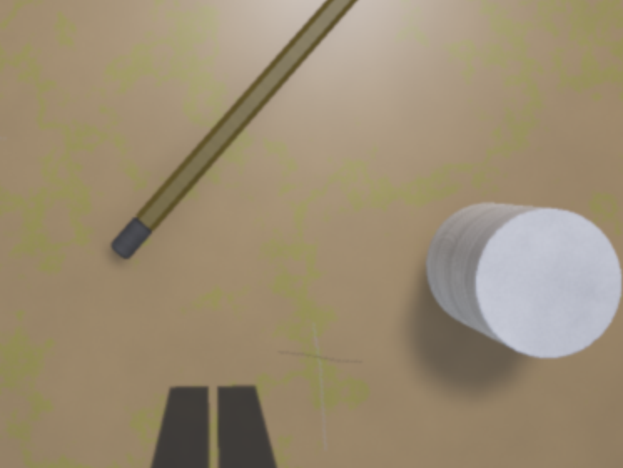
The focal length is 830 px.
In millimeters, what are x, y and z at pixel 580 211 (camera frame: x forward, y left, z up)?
(340, -106, 9)

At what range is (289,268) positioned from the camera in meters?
0.32

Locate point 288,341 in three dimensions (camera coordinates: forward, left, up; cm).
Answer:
(32.5, 0.9, -4.1)

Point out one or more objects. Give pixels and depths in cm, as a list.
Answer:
- pencil [241,114]: 30.7 cm
- cylinder [525,276]: 28.0 cm

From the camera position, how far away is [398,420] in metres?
0.33

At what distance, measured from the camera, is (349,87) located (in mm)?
322

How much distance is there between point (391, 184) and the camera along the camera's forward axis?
1.073 ft

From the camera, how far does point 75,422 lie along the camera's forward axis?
0.31 metres

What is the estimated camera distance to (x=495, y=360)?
1.111 feet

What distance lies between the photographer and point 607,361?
346 millimetres

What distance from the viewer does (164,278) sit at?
315mm
